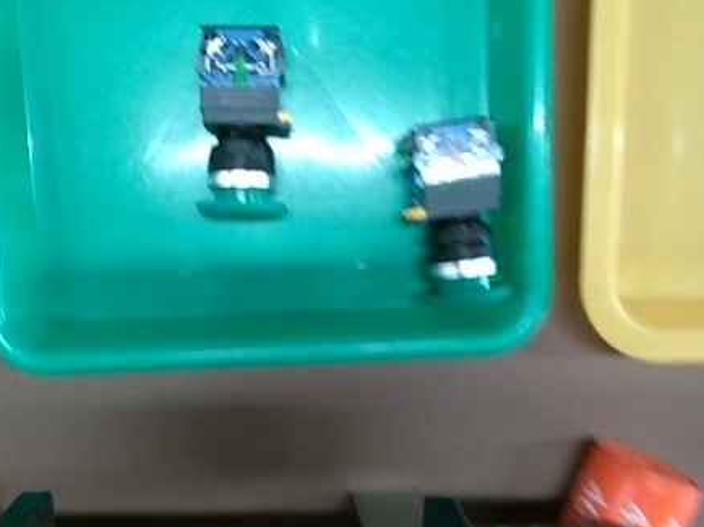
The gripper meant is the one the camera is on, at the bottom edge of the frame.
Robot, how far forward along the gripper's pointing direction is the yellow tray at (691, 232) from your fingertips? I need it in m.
0.138 m
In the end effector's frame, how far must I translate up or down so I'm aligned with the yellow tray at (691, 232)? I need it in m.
up by 0.069 m
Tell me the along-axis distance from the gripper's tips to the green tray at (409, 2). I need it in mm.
139 mm
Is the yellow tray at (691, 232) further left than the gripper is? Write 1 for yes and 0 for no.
0
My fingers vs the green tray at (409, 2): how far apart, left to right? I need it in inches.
right by 2.7 in
